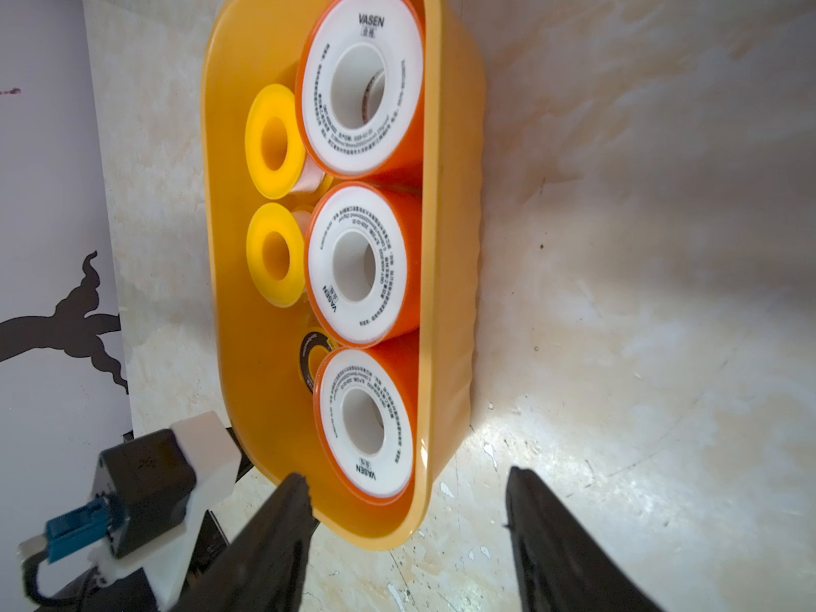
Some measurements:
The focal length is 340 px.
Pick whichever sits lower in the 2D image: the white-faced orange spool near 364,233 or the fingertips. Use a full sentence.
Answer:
The fingertips are lower in the 2D image.
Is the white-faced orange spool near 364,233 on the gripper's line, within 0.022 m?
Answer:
no
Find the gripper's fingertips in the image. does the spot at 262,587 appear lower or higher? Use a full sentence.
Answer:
In the image, the spot at 262,587 appears lower than the gripper's fingertips.
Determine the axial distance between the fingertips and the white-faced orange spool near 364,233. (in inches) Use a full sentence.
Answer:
The white-faced orange spool near 364,233 lies ahead of the gripper tips, along the gripper axis, by 3.5 in.
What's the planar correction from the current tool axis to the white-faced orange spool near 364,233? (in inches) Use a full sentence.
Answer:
Move the gripper 0.9 in to the left and 1.7 in up.
